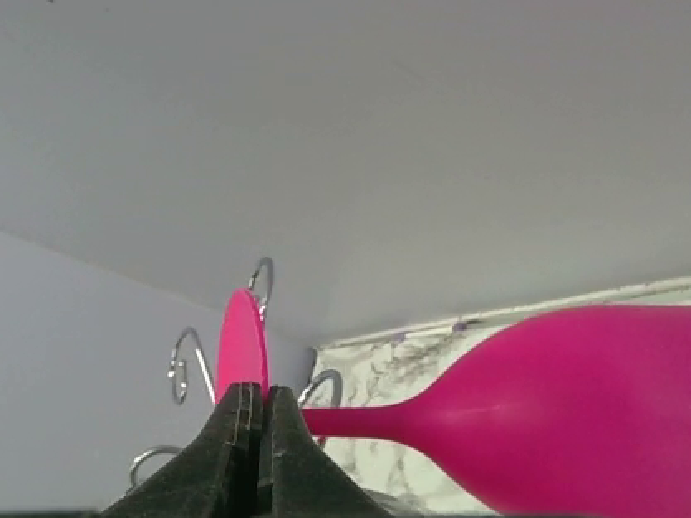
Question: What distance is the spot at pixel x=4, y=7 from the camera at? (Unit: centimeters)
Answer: 40.4

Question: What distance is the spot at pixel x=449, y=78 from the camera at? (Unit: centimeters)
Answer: 38.6

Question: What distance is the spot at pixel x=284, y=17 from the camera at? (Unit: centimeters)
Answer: 36.6

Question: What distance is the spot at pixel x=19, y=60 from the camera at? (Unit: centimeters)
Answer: 45.3

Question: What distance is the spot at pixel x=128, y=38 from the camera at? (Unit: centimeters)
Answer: 40.8

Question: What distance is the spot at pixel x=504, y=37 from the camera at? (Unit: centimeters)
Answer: 34.9

